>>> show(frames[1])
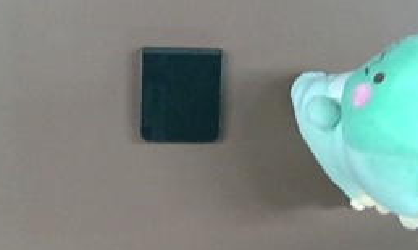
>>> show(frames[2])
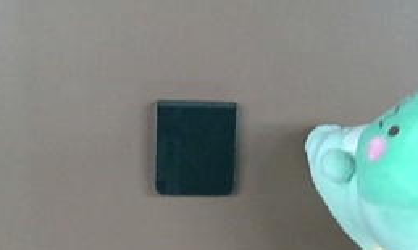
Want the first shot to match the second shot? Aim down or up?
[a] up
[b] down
a
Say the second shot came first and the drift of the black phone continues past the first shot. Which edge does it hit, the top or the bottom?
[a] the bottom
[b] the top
b
